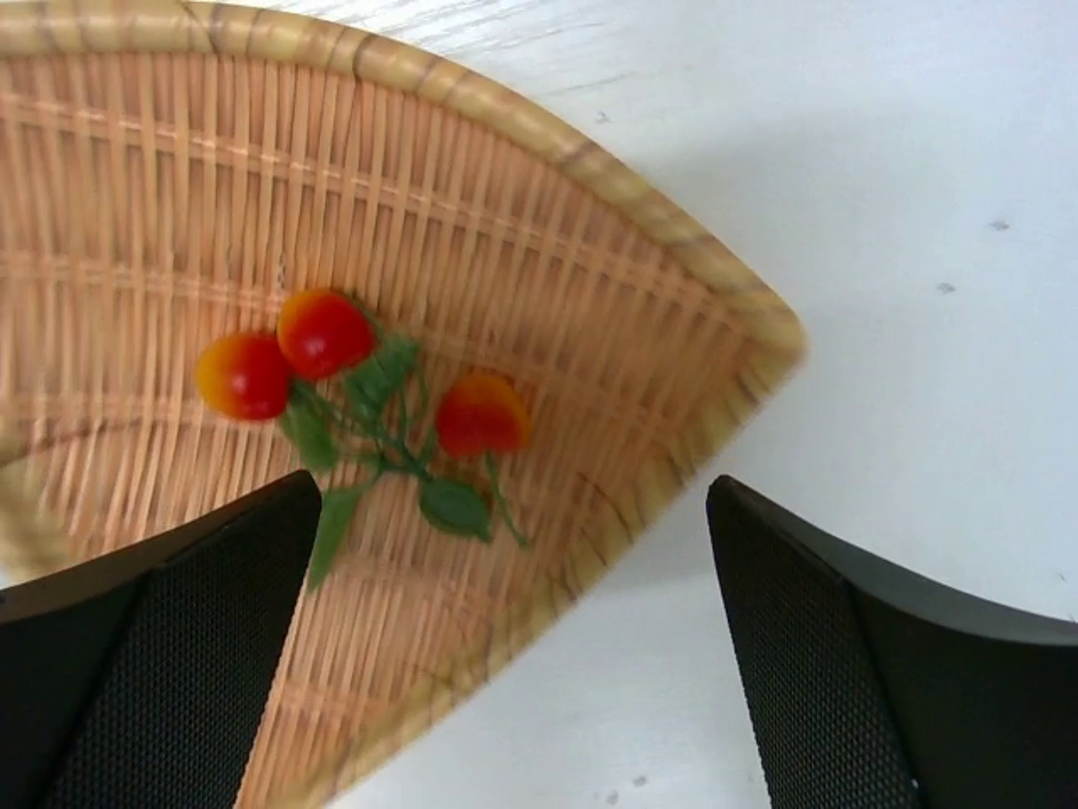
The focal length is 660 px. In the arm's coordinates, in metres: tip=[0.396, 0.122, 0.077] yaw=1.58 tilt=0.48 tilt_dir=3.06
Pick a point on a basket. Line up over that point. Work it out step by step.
Basket: at (208, 160)
Spot straight below the gripper: (510, 416)
Gap right in the picture ≈ -0.072 m
Gap up in the picture ≈ 0.068 m
Picture right, in the arm's axes = (cos(yaw), sin(yaw)) = (cos(1.58), sin(1.58)) = (-0.009, 1.000)
Picture up, in the arm's axes = (-sin(yaw), cos(yaw)) = (-1.000, -0.009)
Move = gap right × picture right + gap up × picture up = -0.072 × (-0.009, 1.000) + 0.068 × (-1.000, -0.009) = (-0.067, -0.073) m
Target = tip + move = (0.396, 0.122) + (-0.067, -0.073) = (0.329, 0.049) m
Length of the move = √((-0.067)² + (-0.073)²) = 0.099 m
Lined up before the move (within 0.02 m)? 0.099 ≥ 0.02, so no
